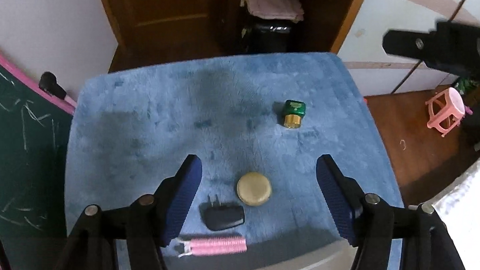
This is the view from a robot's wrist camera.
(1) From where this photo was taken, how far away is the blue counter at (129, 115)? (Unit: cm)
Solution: About 34.4 cm.
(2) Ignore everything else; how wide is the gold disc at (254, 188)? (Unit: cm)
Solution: About 5.3 cm.
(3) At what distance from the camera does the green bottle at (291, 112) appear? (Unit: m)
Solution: About 0.352 m.
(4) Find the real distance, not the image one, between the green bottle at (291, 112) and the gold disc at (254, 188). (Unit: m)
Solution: About 0.142 m.
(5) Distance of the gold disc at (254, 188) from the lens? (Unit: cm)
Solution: About 29.4 cm.
